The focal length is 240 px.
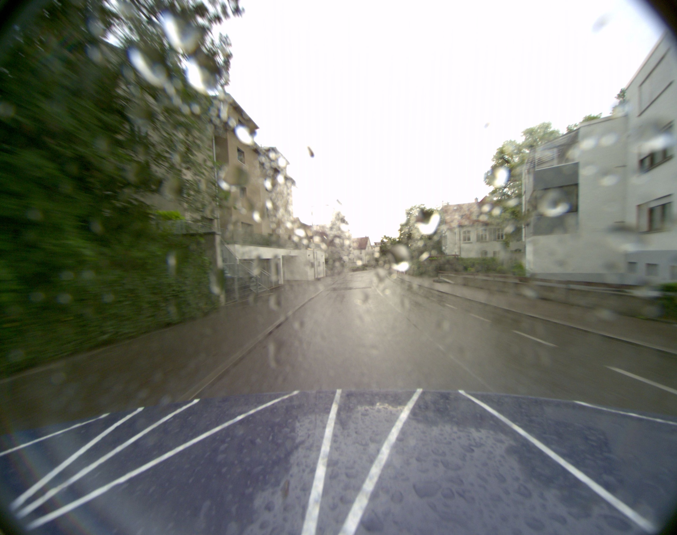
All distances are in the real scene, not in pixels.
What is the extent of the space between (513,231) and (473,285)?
72.1 ft

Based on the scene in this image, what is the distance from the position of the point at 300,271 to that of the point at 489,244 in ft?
101

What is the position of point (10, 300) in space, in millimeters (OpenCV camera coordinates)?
(-4582, 427, 3309)

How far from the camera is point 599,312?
6715 mm

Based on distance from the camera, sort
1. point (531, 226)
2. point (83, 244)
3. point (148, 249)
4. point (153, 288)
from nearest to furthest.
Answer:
point (83, 244) → point (153, 288) → point (148, 249) → point (531, 226)

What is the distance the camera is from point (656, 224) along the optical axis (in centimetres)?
1192

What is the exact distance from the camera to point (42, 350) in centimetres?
358

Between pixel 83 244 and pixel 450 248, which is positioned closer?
pixel 83 244

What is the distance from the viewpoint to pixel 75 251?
152 inches

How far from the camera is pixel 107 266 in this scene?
4814 millimetres

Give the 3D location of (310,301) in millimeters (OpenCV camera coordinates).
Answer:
(-1452, 1523, 11736)

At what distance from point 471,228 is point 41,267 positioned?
43887 millimetres

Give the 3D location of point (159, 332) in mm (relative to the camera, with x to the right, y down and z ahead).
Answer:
(-4459, 1541, 5890)

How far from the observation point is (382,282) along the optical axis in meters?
23.5

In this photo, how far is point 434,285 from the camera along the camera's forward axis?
58.0 feet

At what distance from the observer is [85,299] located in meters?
4.25

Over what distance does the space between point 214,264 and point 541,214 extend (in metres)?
18.0

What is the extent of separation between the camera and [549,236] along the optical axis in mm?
14216

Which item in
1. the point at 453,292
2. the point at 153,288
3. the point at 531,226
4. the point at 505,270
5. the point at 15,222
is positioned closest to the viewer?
the point at 15,222

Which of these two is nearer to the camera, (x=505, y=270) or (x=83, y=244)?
(x=83, y=244)

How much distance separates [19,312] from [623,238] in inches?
853

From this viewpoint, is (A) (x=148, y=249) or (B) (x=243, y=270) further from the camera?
(B) (x=243, y=270)

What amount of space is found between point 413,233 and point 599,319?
48772mm
